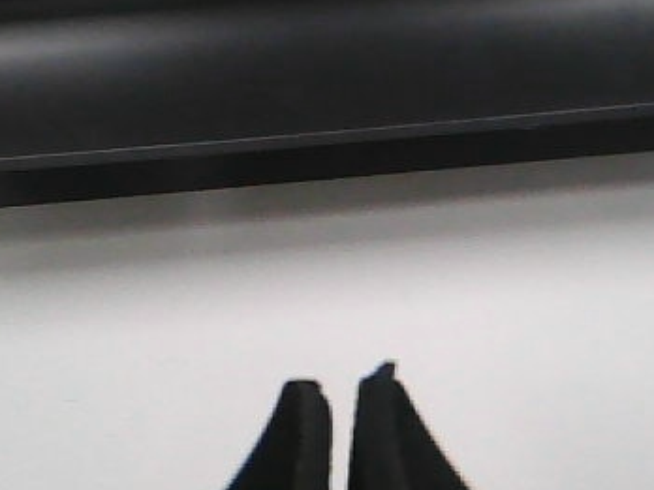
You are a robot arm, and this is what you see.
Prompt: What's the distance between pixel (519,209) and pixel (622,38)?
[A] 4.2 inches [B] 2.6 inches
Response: A

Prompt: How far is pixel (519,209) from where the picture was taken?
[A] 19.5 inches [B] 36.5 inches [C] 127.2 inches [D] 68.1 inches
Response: A

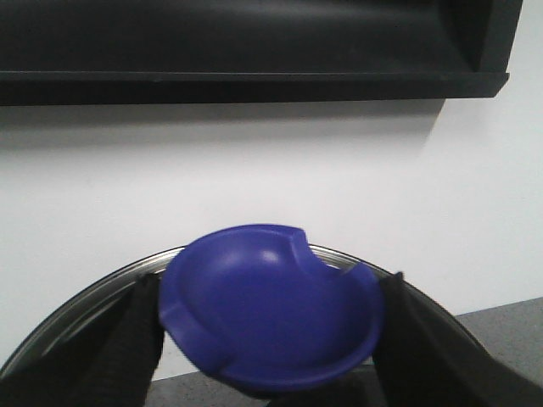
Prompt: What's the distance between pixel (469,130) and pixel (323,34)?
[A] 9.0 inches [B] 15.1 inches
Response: A

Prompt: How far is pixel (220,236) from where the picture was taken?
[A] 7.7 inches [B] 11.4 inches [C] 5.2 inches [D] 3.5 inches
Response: C

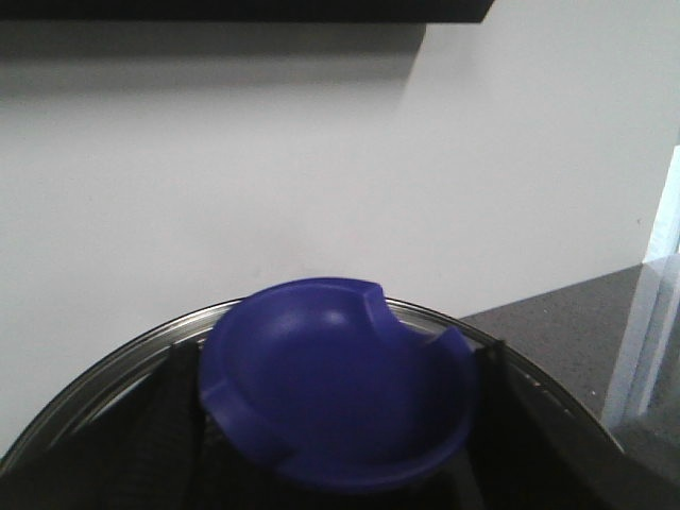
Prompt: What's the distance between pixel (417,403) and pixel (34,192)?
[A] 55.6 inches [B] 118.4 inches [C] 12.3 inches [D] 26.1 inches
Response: C

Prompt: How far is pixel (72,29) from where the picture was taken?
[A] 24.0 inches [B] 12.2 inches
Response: B

